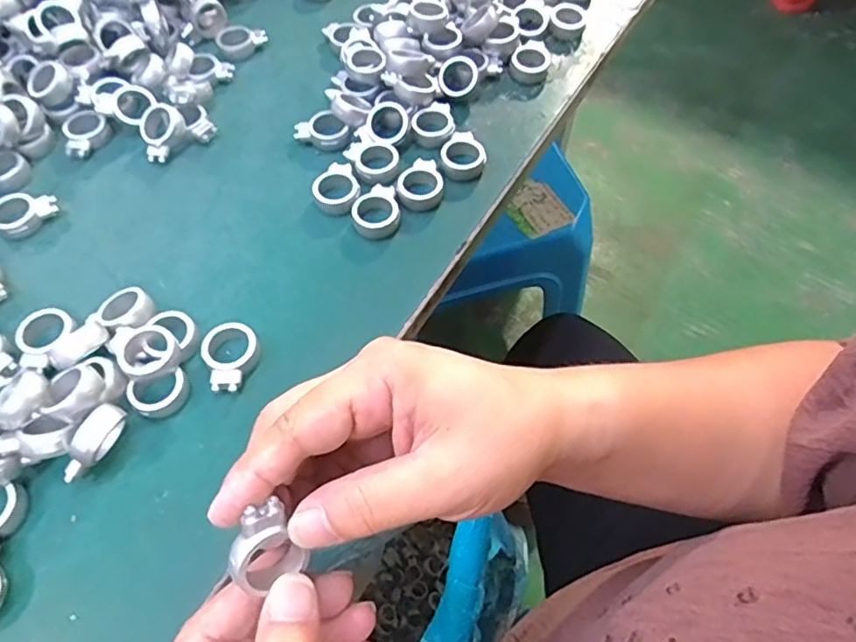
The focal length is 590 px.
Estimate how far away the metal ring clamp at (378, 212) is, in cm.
32.9
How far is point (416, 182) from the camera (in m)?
0.334
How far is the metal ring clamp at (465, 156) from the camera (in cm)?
35.0
